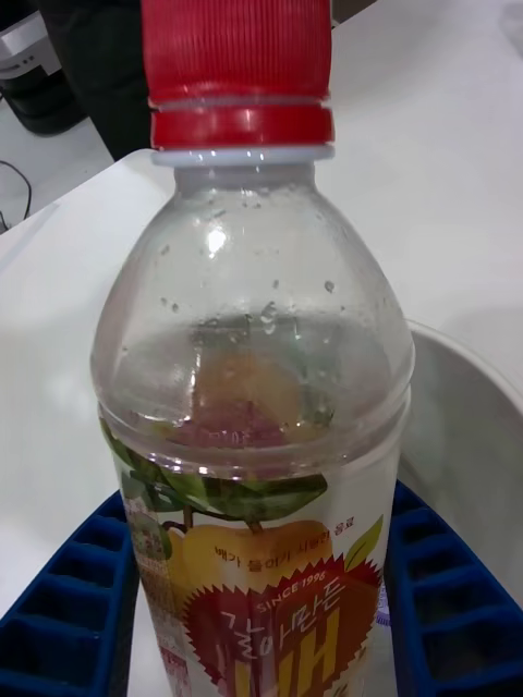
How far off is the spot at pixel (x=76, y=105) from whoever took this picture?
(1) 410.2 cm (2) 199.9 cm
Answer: 2
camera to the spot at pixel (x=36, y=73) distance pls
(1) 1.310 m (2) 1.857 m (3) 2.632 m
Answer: 2
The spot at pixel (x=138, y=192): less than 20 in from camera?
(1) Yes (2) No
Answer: 2
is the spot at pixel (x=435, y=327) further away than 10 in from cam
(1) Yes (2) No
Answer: 1
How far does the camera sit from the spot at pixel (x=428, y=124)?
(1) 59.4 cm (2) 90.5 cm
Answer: 1
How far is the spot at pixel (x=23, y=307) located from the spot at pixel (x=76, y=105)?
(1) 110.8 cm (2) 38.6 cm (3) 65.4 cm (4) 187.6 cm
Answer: 4
